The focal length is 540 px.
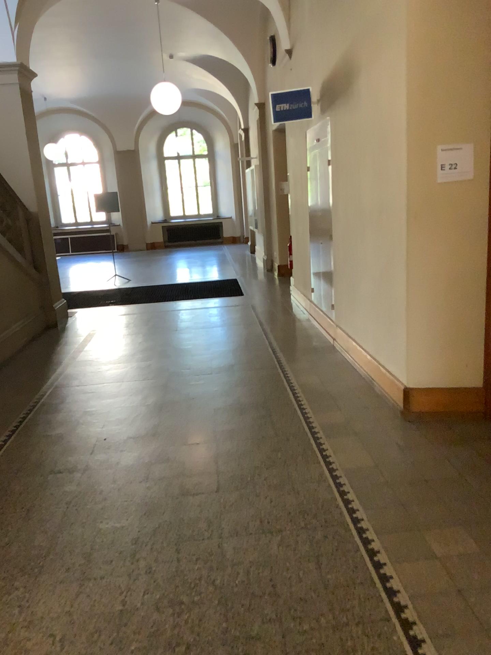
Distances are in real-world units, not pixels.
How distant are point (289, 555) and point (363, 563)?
316 mm

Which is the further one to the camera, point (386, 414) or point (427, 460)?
point (386, 414)

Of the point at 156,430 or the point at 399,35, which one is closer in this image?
the point at 399,35

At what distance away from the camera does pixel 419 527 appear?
8.14 feet

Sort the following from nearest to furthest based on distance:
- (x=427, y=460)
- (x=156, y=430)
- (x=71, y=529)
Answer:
(x=71, y=529)
(x=427, y=460)
(x=156, y=430)

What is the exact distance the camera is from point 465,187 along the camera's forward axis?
3.31 meters

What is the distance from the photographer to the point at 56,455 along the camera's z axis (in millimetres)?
3453

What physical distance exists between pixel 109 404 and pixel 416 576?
8.97ft

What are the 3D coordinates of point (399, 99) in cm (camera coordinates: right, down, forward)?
(93, -133, 325)

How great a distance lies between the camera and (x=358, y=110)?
13.6ft

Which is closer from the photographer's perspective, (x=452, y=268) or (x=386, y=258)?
(x=452, y=268)

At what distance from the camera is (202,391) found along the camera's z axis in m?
4.40

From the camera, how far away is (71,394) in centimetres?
453

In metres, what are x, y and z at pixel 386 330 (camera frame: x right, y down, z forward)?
(1.04, 0.07, 3.95)

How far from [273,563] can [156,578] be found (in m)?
0.50

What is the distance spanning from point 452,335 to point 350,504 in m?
1.43

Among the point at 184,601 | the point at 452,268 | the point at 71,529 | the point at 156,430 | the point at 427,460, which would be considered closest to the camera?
the point at 184,601

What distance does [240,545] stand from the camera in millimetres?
2441

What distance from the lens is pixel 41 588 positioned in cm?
225

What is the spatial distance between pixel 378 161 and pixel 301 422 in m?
1.89

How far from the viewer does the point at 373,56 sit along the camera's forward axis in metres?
3.67

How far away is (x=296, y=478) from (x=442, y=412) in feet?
4.16

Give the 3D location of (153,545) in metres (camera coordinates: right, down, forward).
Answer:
(-0.42, 1.04, 2.48)
